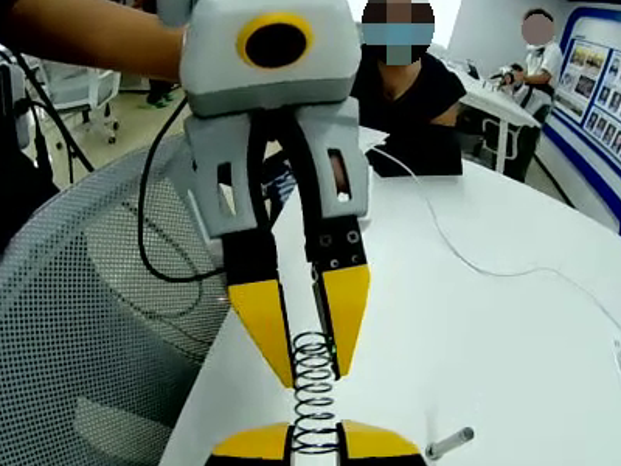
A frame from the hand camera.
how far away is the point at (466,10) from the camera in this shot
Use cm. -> 320.1 cm
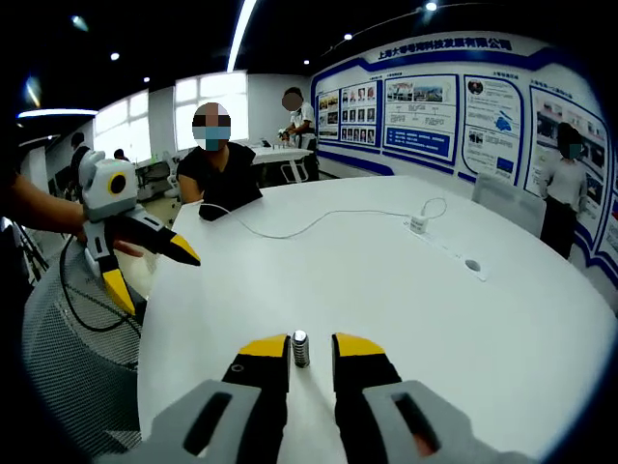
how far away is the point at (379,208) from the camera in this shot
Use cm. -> 58.5 cm
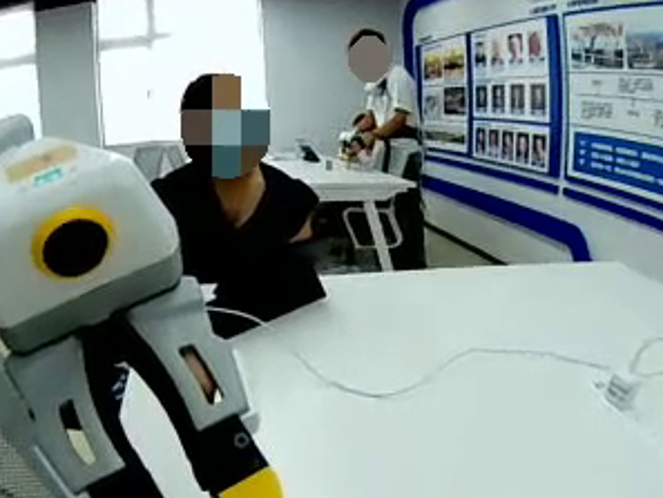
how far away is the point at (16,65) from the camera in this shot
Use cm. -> 377.2 cm
